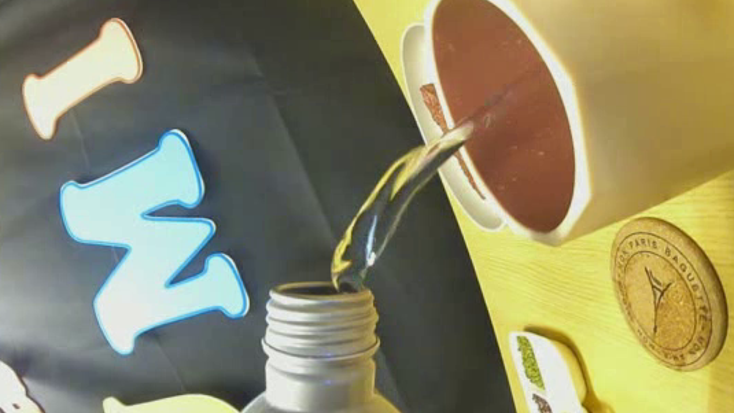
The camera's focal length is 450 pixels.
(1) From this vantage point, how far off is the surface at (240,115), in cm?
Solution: 67.0 centimeters or so.
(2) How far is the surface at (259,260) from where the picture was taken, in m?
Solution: 0.656 meters or so.
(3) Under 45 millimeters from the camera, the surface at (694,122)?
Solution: no
